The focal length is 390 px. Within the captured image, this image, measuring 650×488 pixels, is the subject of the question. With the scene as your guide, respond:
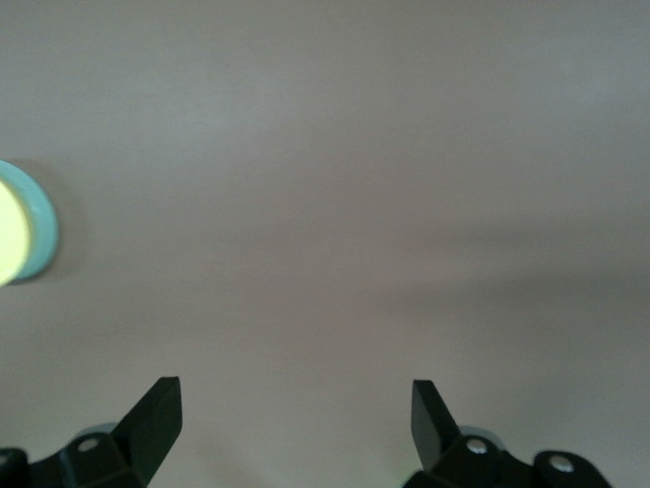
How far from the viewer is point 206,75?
510mm

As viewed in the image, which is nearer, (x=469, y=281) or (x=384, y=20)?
(x=384, y=20)

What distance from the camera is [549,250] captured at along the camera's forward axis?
51.9cm

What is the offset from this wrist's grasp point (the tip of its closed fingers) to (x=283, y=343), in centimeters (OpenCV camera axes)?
(-5.4, 8.5, 42.1)

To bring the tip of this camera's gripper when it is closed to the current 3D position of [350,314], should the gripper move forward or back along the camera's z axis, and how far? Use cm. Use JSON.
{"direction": "forward", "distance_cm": 40.2}

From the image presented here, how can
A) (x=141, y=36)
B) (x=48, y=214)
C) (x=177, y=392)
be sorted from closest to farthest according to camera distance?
1. (x=177, y=392)
2. (x=141, y=36)
3. (x=48, y=214)

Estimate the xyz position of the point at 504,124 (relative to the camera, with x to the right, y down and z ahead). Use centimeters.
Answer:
(22.1, -15.2, 49.0)

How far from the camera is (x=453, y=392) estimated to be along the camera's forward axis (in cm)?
57.8

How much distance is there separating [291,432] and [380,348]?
202 millimetres

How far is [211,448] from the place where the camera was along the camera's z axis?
638 millimetres

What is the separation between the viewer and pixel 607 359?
1.786 feet

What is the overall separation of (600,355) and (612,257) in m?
0.141

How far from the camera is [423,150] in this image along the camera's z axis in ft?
1.657

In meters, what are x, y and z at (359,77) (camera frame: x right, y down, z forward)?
(0.039, -0.210, 0.491)

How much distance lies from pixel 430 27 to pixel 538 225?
0.285m

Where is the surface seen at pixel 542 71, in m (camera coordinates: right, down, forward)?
(0.261, -0.211, 0.473)

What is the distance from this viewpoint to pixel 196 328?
23.31 inches

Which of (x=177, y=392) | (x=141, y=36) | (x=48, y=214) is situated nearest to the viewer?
(x=177, y=392)

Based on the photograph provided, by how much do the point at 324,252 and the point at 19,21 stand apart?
0.505 m

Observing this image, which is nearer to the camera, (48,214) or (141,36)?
(141,36)

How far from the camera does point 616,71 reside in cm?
46.6

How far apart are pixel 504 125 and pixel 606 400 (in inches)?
16.46

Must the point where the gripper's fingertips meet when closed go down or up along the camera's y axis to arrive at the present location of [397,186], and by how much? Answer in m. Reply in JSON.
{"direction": "up", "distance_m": 0.138}

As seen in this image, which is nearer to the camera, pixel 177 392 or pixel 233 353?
pixel 177 392

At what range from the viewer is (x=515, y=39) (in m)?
0.467

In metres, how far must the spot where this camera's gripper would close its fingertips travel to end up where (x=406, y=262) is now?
0.397

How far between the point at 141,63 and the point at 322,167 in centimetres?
27.5
